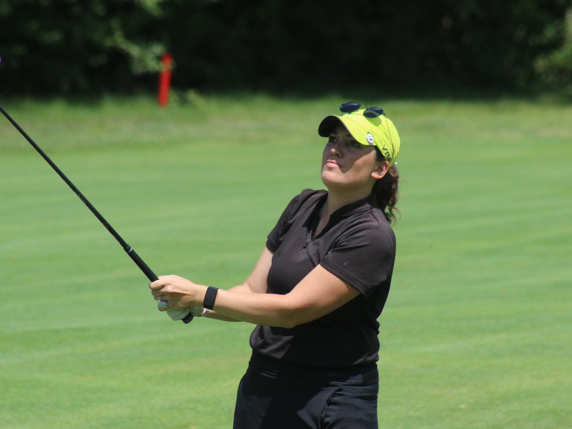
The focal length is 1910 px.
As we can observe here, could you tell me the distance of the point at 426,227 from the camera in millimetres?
22495

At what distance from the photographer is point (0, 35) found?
51.8 metres

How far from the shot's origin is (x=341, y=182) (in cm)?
723

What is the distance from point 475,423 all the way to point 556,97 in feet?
169

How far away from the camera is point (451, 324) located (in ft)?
48.0

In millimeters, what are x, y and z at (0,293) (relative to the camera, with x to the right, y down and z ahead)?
(-2474, 685, 16586)

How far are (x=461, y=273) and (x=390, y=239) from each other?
11036mm

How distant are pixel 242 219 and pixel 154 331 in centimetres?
910

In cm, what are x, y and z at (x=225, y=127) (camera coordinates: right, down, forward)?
(-144, -207, 4550)

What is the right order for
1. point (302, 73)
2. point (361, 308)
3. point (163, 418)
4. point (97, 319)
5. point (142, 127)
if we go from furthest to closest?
point (302, 73) → point (142, 127) → point (97, 319) → point (163, 418) → point (361, 308)

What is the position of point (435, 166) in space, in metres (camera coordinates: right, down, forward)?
(2.57, -0.83, 32.93)

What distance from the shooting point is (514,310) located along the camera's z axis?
1540cm

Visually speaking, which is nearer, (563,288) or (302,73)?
(563,288)

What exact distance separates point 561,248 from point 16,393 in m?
9.48

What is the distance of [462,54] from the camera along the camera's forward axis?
69042 mm

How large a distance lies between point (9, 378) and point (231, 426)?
6.70 ft

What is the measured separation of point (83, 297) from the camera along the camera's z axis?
16334mm

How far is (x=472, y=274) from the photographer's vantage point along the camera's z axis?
18.0 m

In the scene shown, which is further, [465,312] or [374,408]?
[465,312]

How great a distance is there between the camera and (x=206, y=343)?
13752mm

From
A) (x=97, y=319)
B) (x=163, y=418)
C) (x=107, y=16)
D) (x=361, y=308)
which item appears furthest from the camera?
(x=107, y=16)

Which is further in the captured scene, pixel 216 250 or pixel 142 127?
pixel 142 127

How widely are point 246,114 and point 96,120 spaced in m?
5.13
